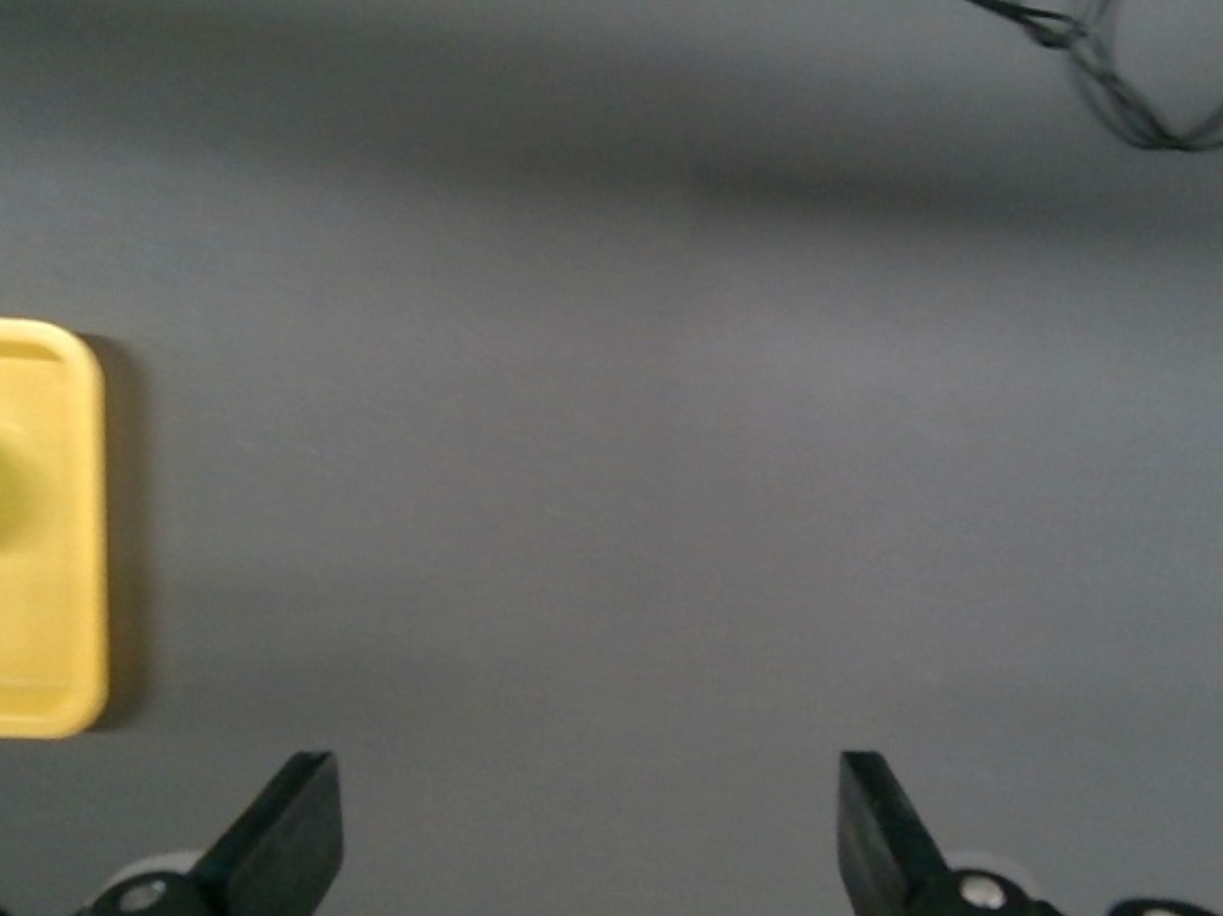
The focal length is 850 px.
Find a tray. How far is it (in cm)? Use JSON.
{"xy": [16, 588], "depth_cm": 55.2}
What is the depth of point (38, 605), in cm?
55.4
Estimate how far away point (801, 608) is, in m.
0.593
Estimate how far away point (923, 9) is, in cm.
55.1
